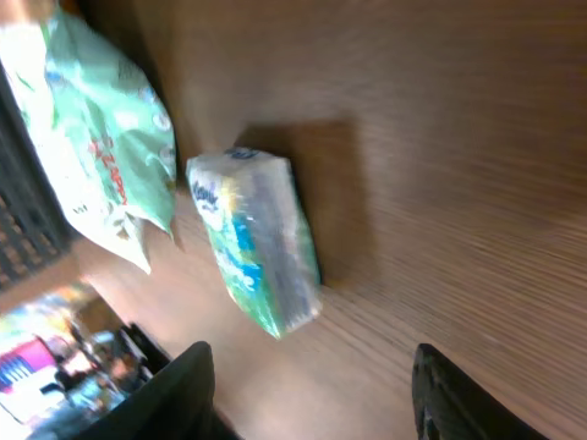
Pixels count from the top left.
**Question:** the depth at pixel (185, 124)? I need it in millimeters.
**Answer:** ~219 millimetres

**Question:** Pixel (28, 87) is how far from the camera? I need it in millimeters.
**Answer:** ~238 millimetres

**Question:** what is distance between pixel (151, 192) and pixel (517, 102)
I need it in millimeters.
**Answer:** ~195 millimetres

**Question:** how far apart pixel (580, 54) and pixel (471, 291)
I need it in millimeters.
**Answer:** ~71 millimetres

